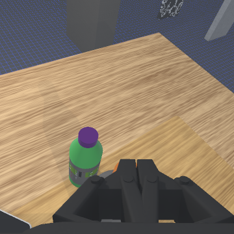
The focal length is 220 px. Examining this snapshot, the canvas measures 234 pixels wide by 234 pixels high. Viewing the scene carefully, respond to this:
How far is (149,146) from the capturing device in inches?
20.19

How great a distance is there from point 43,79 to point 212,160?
1.524 ft

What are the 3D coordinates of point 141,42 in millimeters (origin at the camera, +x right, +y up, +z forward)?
(87, 262, 778)

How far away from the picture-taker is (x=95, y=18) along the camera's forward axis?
69.04 inches

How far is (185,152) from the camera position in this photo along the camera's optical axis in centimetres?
52.1

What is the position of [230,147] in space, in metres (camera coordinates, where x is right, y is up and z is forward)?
(0.282, -0.075, 0.555)

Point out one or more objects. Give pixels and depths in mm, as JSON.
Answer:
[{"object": "bottle", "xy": [84, 156], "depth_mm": 343}]

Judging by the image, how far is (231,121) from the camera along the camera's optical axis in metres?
0.613

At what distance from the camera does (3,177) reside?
1.353 ft

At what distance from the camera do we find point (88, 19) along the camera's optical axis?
1840 mm

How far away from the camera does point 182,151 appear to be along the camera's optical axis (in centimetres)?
52.2

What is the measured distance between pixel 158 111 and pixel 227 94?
25.5cm

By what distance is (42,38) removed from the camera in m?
2.179
